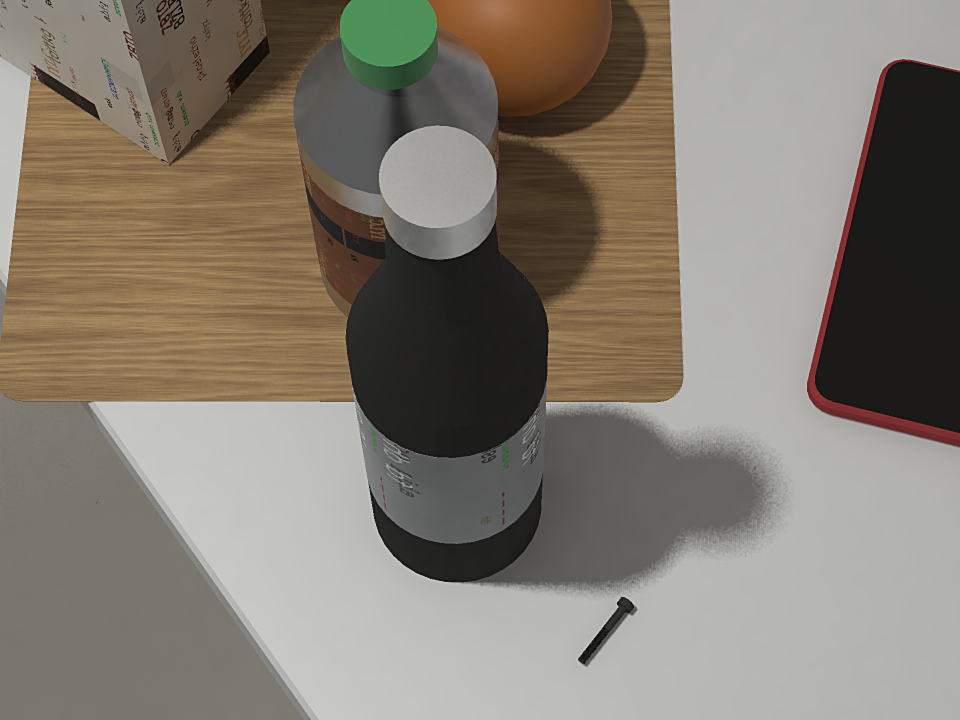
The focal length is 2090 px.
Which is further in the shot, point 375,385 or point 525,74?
point 525,74

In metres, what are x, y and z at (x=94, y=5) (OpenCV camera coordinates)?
(-0.133, -0.122, 0.718)

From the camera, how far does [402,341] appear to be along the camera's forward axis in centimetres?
58.4

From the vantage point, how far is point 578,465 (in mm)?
747

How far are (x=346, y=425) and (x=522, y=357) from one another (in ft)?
0.551

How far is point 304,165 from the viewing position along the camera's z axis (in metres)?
0.694

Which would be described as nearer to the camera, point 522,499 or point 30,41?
point 522,499

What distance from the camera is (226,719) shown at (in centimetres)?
137.9

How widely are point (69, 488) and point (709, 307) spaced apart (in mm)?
778

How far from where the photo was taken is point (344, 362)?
2.508 ft

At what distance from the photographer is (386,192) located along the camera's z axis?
1.738 feet

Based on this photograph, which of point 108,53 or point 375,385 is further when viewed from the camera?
point 108,53

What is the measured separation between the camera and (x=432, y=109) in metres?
0.660

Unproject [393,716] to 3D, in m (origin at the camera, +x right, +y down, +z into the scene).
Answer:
(-0.029, 0.121, 0.709)

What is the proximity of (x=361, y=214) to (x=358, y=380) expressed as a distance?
3.71 inches

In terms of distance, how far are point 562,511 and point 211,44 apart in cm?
21.6

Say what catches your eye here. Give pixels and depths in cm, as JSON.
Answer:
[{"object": "bolt", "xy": [607, 628], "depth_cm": 71.7}]

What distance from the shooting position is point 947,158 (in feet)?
2.587
